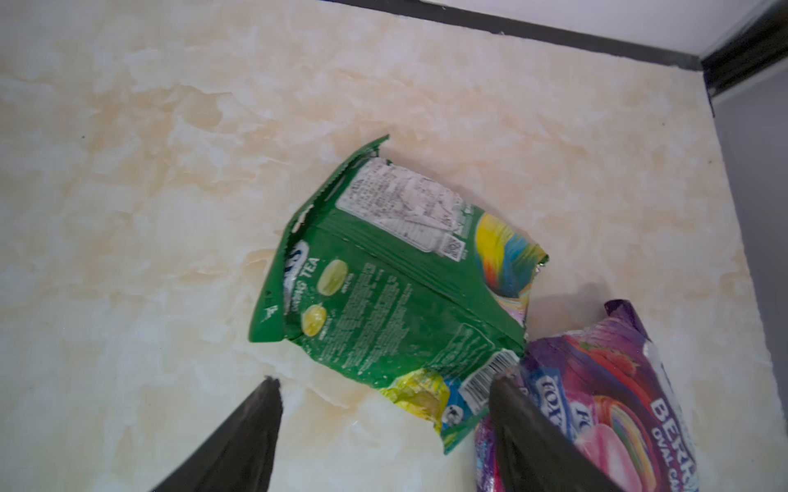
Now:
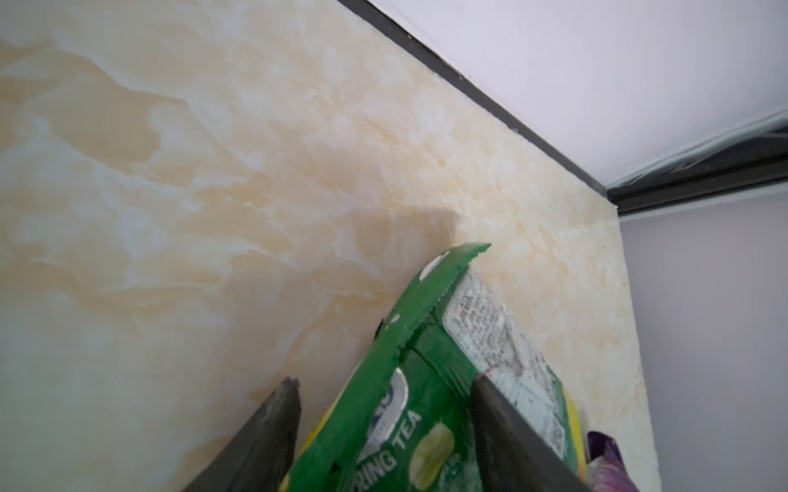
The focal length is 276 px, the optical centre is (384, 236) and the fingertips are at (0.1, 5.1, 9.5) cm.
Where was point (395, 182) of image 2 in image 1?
[364, 106]
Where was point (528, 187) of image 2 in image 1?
[520, 81]
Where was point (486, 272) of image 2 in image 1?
[459, 162]
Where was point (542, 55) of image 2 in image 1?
out of view
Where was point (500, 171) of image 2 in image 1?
[479, 76]
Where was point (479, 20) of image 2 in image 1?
out of view
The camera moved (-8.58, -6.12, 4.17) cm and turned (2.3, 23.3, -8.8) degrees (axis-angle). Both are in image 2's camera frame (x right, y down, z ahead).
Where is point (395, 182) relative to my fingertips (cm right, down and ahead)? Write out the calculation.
Same point in image 1: (364, 106)
Lens distortion: small
With the camera's turn undone = (364, 106) rotated by (-2.3, -23.3, 8.8) degrees = (265, 96)
Disparity in x = 265 - 395 = -130 px
Pixels from centre = 265 - 384 = -119 px
Depth = (focal length * move right - pixels from centre * move ahead) / disparity = (276 * (-8.58) - (-119) * 4.17) / (-130) = (-2368.08 - (-496.23)) / (-130) = -1871.85 / (-130) = 14.4 cm
Right of the camera = (x - centre x) * depth / focal length = (395 - 384) * 14.4 / 276 = 0.6 cm
Down from the camera = (y - centre y) * depth / focal length = (182 - 236) * 14.4 / 276 = -2.8 cm
Offset = (right, down, depth) - fingertips = (0.6, -2.8, 14.4) - (0.1, 5.1, 9.5) = (0.5, -7.9, 4.9) cm
If I closed now, would that point be between the fingertips? no
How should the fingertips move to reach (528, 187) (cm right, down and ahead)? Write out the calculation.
Same point in image 1: (520, 81)
Lens distortion: small
With the camera's turn undone = (520, 81) rotated by (-2.3, -23.3, 8.8) degrees = (415, 123)
Disparity in x = 415 - 528 = -113 px
Pixels from centre = 415 - 384 = 31 px
Depth = (focal length * move right - pixels from centre * move ahead) / disparity = (276 * (-8.58) - 31 * 4.17) / (-113) = (-2368.08 - 129.27) / (-113) = -2497.35 / (-113) = 22.1 cm
Right of the camera ≈ 11.6 cm
Down from the camera ≈ -3.7 cm
Offset = (right, down, depth) - fingertips = (11.6, -3.7, 22.1) - (0.1, 5.1, 9.5) = (11.5, -8.8, 12.6) cm
If I closed now, would that point be between the fingertips? no
